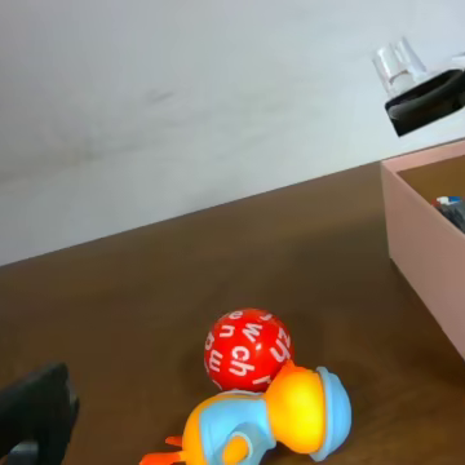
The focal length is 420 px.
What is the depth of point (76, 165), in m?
0.58
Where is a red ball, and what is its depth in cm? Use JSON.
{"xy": [248, 349], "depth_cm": 27.4}
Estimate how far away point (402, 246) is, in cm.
37.4
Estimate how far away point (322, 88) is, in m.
0.59
